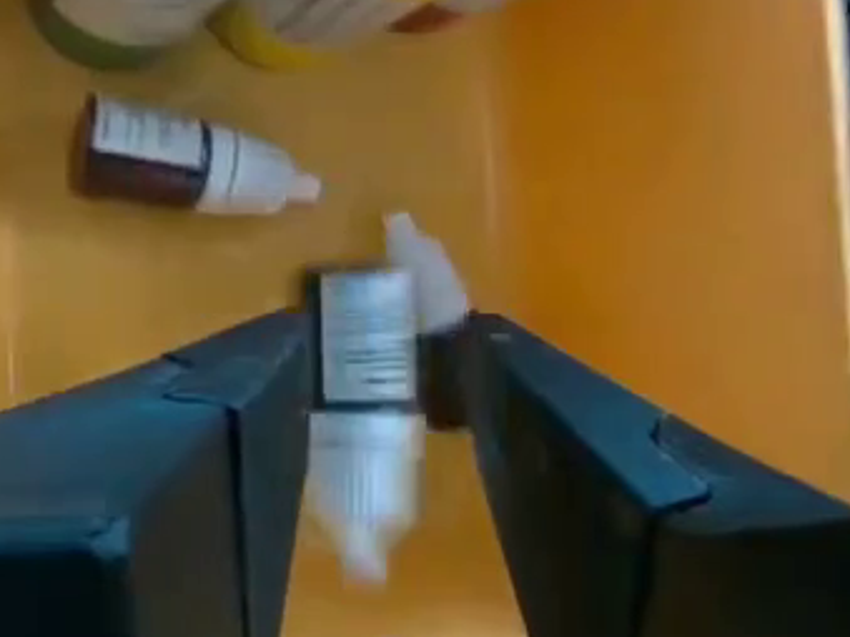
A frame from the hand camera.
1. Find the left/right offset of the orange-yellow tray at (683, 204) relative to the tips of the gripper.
5.9cm to the right.
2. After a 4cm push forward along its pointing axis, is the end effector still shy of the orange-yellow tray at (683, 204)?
Yes.
